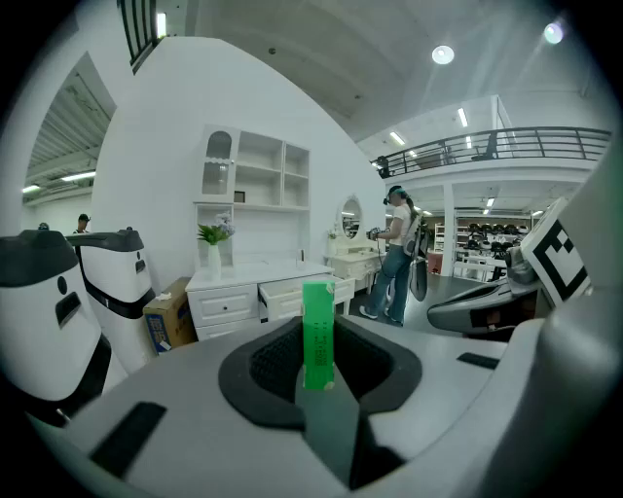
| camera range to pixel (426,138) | 336.9cm. |
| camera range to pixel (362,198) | 227.0cm. |
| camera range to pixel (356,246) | 207.7cm. |
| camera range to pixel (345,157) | 198.3cm. |
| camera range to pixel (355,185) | 215.7cm. |
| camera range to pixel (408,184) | 432.0cm. |
